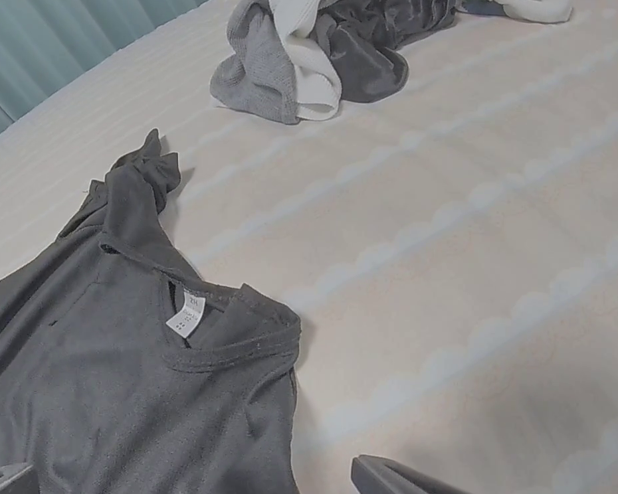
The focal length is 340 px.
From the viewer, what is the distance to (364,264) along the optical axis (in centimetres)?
22.0

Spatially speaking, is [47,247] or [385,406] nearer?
[385,406]

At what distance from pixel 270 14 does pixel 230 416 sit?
0.411 metres

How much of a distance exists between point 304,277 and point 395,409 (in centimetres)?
9.6

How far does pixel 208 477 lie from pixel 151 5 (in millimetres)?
1638

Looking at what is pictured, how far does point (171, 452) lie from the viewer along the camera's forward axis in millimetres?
154

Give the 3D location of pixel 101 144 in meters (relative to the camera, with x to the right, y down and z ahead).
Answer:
(-0.304, -0.169, 0.457)

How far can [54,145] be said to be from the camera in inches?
21.57

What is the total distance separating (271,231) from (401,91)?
201 millimetres

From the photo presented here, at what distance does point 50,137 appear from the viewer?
1.967ft

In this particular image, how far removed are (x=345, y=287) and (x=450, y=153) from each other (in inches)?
5.49

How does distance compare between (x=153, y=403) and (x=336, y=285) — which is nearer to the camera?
(x=153, y=403)

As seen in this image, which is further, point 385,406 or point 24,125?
point 24,125

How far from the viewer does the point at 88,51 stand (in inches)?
46.66

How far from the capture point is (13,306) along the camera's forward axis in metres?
0.249

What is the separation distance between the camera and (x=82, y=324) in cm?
22.5

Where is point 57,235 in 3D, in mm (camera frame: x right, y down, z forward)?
(-284, -22, 326)

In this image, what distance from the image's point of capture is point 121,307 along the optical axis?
22.9cm

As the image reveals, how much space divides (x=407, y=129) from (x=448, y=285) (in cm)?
15.1

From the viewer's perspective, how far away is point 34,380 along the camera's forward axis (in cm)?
19.7

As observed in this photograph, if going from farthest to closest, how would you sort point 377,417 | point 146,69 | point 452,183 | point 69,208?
point 146,69
point 69,208
point 452,183
point 377,417

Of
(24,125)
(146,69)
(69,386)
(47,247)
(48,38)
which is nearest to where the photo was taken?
(69,386)

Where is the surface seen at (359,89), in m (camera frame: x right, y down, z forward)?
(0.054, -0.149, 0.334)
